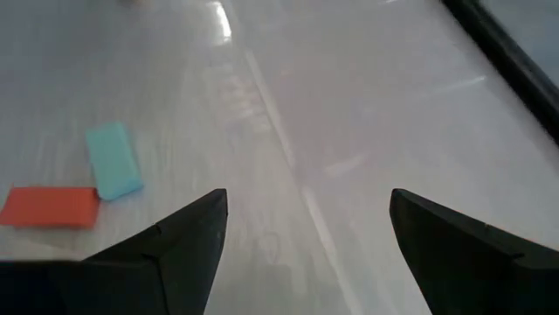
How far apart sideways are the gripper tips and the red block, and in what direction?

19.4 centimeters to the left

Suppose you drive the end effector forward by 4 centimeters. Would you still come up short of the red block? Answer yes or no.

yes

